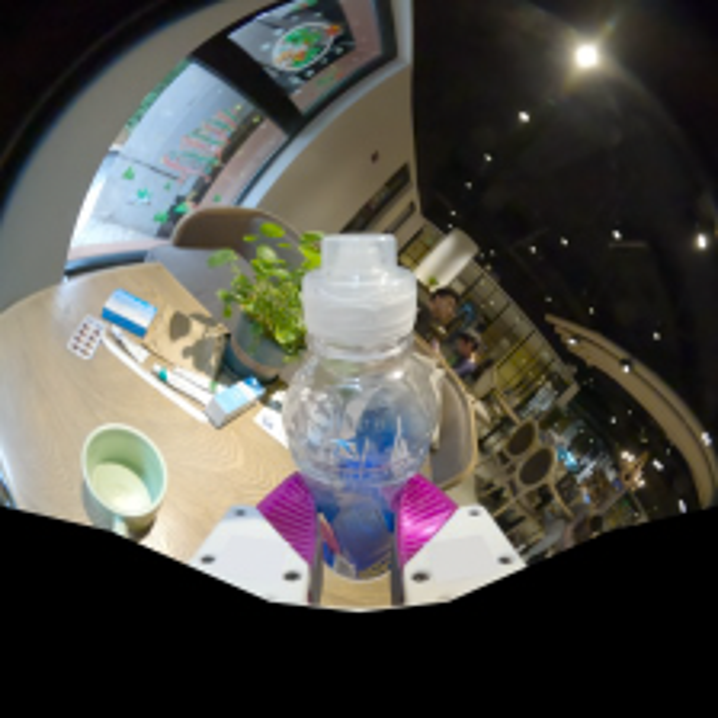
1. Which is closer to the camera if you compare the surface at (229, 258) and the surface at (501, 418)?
the surface at (229, 258)
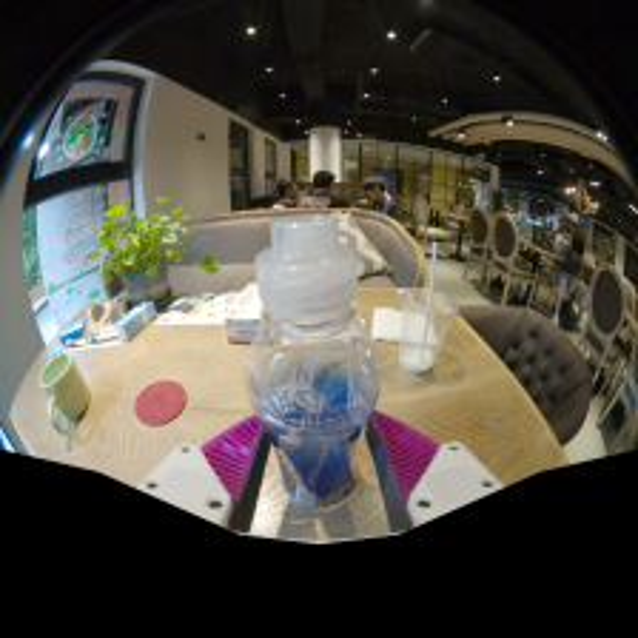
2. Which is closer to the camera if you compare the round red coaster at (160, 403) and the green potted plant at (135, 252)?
the round red coaster
